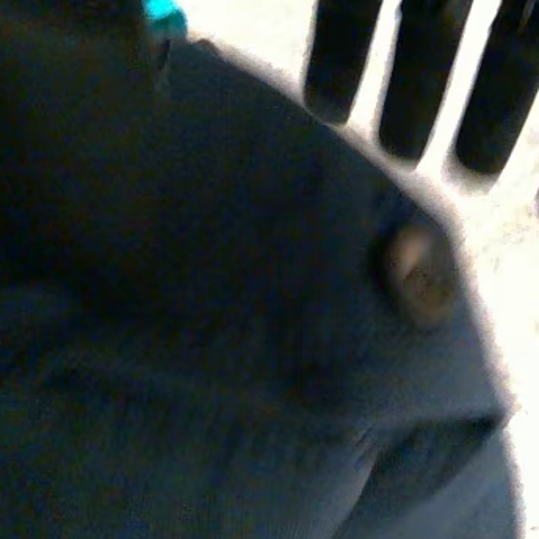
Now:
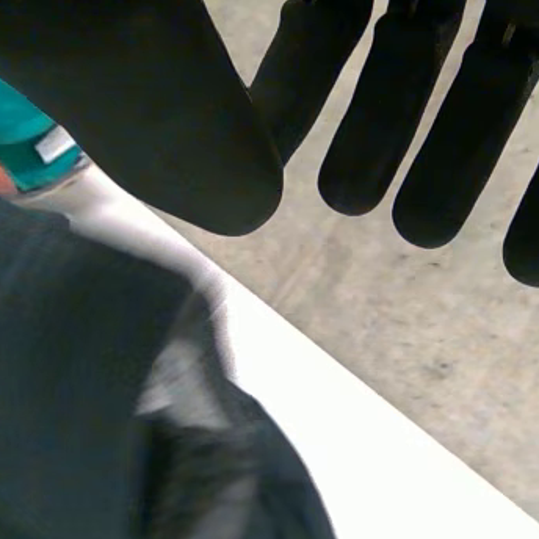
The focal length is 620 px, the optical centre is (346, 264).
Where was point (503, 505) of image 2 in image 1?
out of view
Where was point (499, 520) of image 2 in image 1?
out of view
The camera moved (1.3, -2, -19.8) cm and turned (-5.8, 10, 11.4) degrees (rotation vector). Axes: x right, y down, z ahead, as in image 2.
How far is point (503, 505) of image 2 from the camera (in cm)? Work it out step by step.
Same point in image 1: out of view, so can't triangulate
Depth by eye ~ 68.1 cm
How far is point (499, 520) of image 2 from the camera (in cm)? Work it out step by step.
Same point in image 1: out of view, so can't triangulate
Depth by eye ~ 64.3 cm
